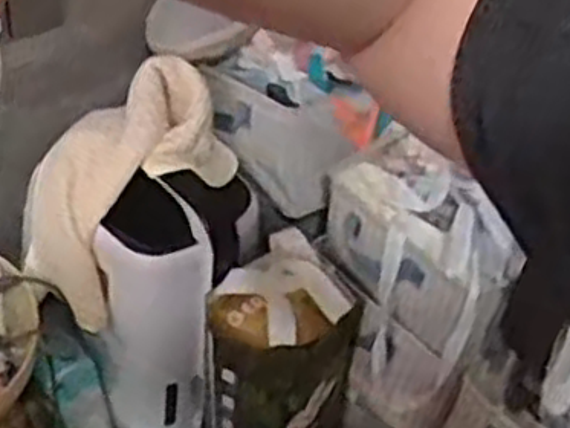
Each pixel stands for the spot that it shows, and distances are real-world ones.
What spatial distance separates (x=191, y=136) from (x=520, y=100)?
1077 mm

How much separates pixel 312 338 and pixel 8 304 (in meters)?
0.460

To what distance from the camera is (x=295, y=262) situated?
1.341 m

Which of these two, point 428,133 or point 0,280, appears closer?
point 428,133

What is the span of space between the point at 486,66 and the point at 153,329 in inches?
45.34

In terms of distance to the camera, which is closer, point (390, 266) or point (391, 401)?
point (390, 266)

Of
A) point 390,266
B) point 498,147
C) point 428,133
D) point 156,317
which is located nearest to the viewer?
point 498,147

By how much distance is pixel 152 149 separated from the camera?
1.351 m

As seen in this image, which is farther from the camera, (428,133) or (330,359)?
(330,359)

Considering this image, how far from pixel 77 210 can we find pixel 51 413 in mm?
425

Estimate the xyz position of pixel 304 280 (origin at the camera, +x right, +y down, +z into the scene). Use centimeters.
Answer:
(2.5, 9.1, 134.0)

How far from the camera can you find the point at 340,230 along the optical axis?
138.8cm

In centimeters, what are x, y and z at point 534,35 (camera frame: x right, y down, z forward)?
(7.0, -5.1, 30.1)

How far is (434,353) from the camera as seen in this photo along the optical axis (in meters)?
1.309

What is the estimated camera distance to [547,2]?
0.998 ft

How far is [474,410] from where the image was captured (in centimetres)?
132.2

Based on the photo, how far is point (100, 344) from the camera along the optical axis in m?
1.447

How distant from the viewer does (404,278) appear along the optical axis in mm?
1245

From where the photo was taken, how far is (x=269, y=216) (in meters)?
1.471

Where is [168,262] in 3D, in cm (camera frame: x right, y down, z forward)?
(-15.8, 6.5, 131.3)

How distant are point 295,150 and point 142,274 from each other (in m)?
0.273

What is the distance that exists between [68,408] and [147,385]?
16.3 centimetres

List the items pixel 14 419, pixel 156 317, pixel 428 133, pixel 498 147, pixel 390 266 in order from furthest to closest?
pixel 14 419 → pixel 156 317 → pixel 390 266 → pixel 428 133 → pixel 498 147
